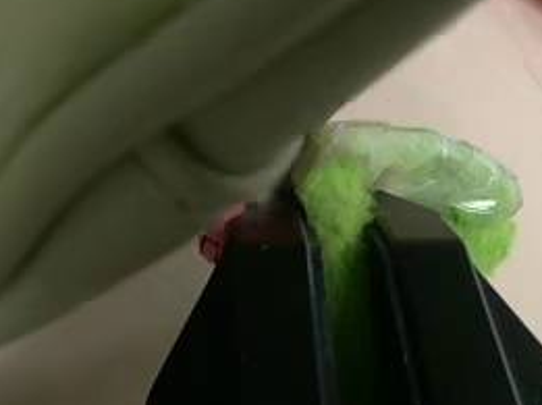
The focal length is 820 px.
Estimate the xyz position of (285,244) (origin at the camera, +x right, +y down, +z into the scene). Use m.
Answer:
(0.001, 0.004, 0.072)

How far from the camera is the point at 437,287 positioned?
0.071m

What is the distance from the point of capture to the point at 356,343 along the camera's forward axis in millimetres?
75

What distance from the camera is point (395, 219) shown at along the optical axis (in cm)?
7.9

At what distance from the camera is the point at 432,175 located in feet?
0.312

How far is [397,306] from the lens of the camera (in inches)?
2.75

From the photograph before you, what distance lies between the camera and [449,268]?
73 millimetres

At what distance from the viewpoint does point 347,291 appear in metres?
0.076

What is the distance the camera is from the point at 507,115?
0.285m

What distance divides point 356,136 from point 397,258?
1.8 cm

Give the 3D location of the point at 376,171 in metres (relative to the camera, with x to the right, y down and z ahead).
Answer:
(0.011, -0.003, 0.086)

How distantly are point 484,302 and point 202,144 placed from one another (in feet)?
0.094

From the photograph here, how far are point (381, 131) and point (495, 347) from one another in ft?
0.100

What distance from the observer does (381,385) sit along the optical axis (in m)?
0.073

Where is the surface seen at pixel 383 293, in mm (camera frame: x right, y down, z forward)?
(10, 8, 72)
